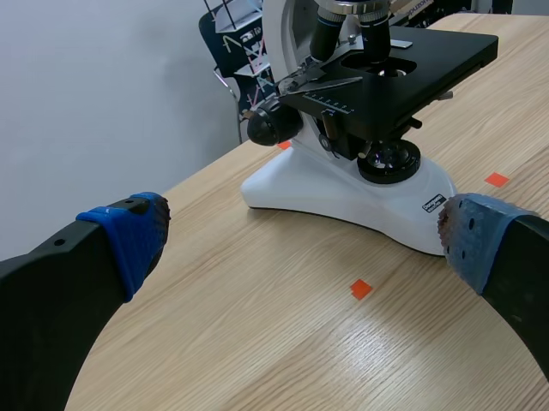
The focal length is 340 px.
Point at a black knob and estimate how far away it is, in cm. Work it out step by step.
Location: (275, 122)
Edge pixels: (254, 112), (292, 137)
Size in pixels = √((292 − 254)² + (137 − 112)²) = 45 px
True size ≈ 5.2 cm
Distance = focal length × true size ÷ size in pixels = 340 × 5.2 ÷ 45 = 39.3 cm
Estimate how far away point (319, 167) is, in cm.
41.1
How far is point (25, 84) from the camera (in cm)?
104.0
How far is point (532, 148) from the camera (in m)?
0.41
